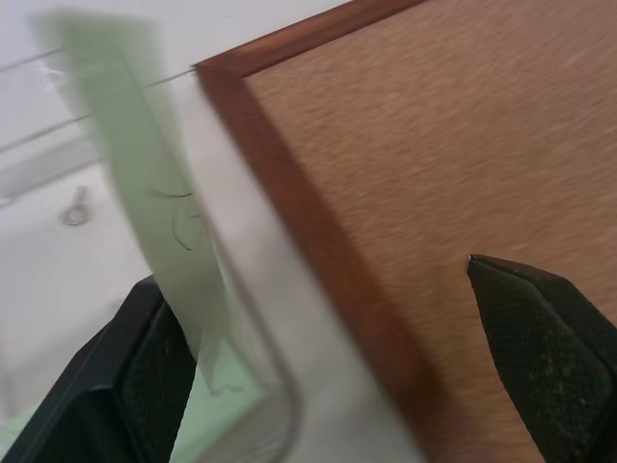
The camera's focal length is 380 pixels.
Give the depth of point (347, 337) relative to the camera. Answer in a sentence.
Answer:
Point (347, 337) sits about 13.2 centimetres away.
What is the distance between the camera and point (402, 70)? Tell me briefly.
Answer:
Maybe 17.9 centimetres.
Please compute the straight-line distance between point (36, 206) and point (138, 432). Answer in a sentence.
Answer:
The distance is about 13.7 centimetres.
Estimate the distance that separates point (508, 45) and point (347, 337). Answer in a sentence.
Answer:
They're about 16.4 centimetres apart.
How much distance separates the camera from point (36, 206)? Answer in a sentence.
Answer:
The camera is 15.9 centimetres from point (36, 206).
